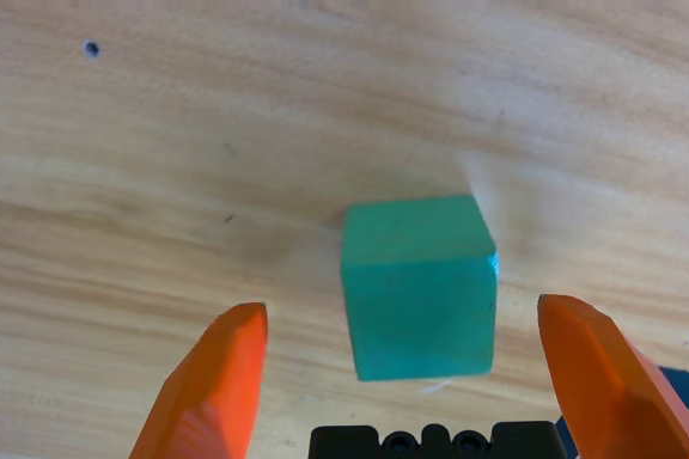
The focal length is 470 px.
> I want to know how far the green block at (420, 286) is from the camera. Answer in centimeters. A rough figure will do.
Approx. 12 centimeters
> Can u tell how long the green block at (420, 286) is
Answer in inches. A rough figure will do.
Approx. 2 inches
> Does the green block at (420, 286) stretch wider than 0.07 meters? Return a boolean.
False
